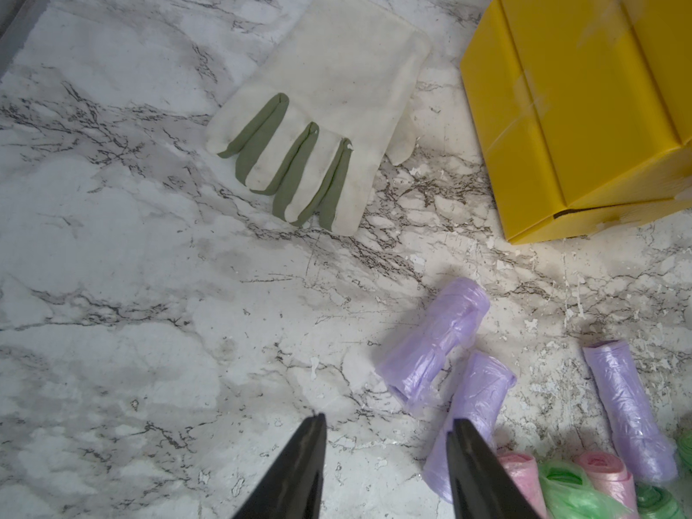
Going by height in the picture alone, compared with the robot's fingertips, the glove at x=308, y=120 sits higher.
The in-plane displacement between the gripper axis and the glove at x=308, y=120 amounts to 7 centimetres left and 8 centimetres up.
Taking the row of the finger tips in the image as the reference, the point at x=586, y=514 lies below it.
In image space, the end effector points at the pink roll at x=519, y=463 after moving down.
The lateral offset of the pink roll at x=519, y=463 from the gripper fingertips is 10 centimetres right.
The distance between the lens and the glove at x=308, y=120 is 26 centimetres.
